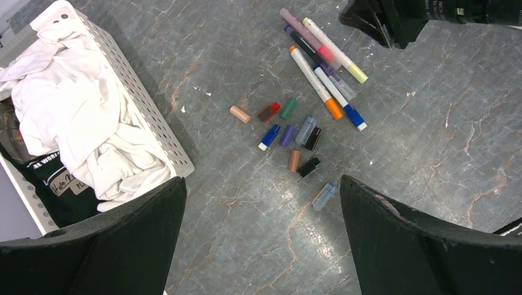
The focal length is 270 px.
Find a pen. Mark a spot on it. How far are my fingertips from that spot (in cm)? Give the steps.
Where the fingertips would meet: pixel (261, 181), depth ≈ 14.9 cm
Pen: pixel (296, 55), depth ≈ 37.4 cm
Forward = object depth − fingertip depth = 37.4 − 14.9 = 22.5 cm
Right of the fingertips ≈ 4.6 cm
Down from the fingertips ≈ -15.0 cm
Distance = √(forward² + right² + down²) = √(22.5² + 4.6² + (-15.0)²) = 27.4 cm
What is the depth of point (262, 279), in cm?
39.1
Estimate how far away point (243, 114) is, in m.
0.39
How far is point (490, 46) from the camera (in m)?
0.35
